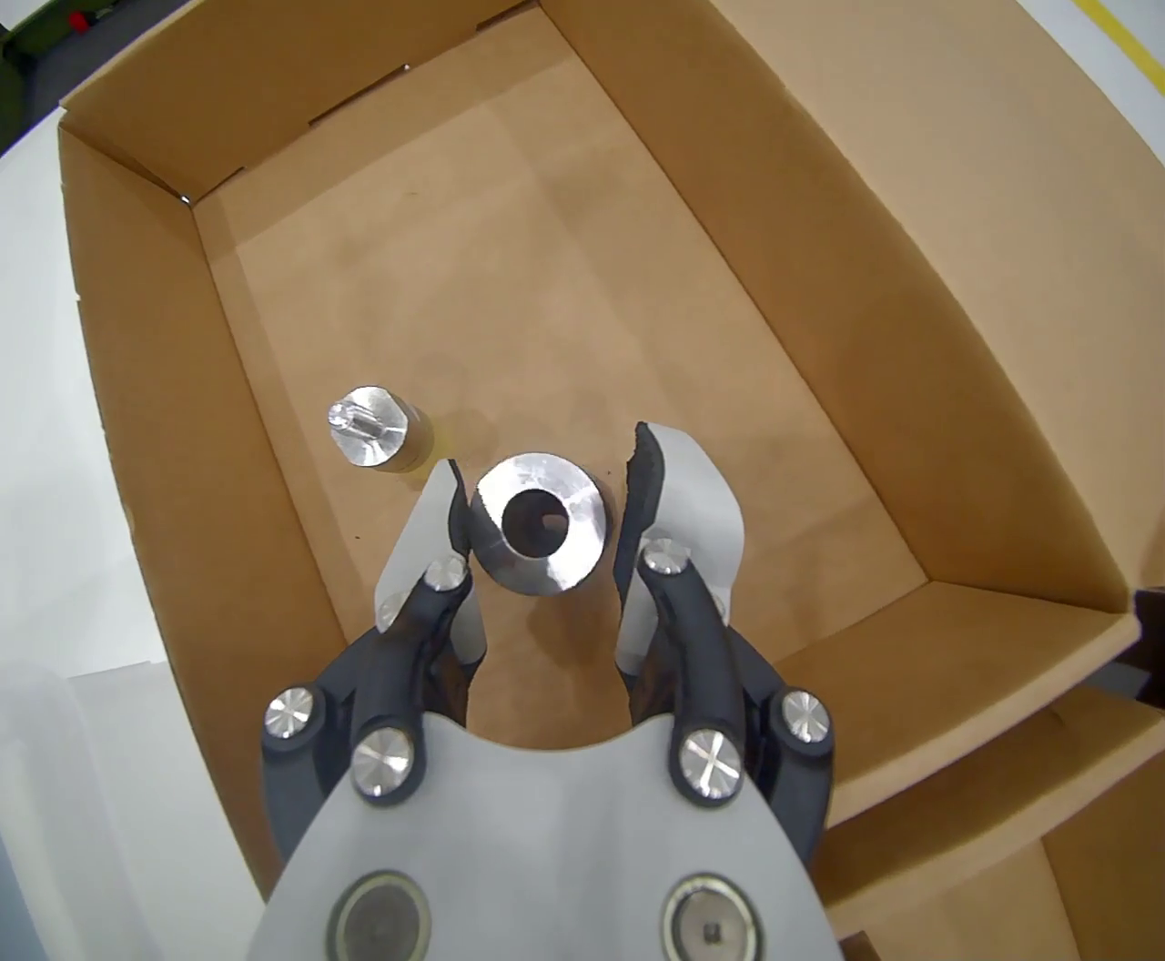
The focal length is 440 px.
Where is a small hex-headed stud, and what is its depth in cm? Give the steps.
Position in the image: (369, 426)
Opposite edges: (354, 465), (402, 399)
Span in the image = sqrt((402 - 354)^2 + (465 - 399)^2) = 82 px
Actual span ≈ 2.4 cm
Distance = focal length * actual span / span in the image = 440 * 2.4 / 82 = 12.9 cm
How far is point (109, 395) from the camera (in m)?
0.13
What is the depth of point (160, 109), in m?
0.17
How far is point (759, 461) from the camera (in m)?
0.15
